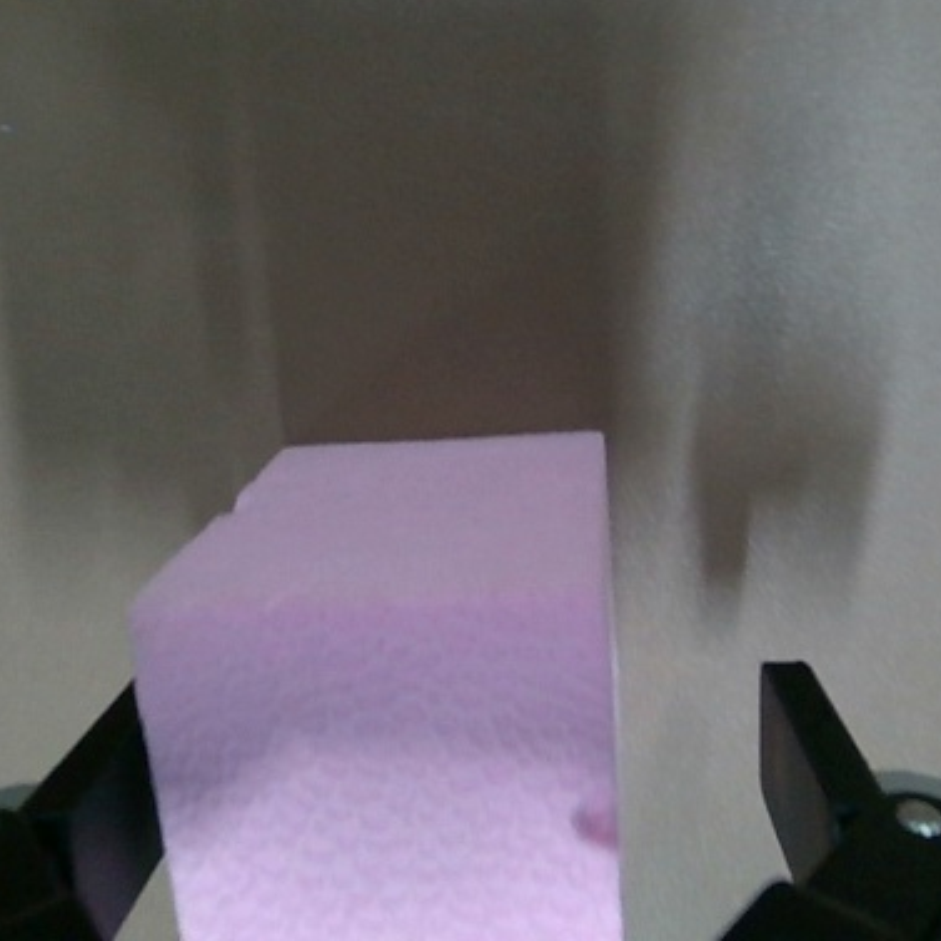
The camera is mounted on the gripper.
[request] Which horizontal and vertical shift centers the end effector on the pink block @ x=378, y=665? (in centimetres) Tell me briefly.
[reply] Correction is 0.8 centimetres left and 3.0 centimetres up.
[request] I want to know how far the pink block @ x=378, y=665 is from the camera. (in centimetres) Tell me briefly.
[reply] Depth: 10.9 centimetres.
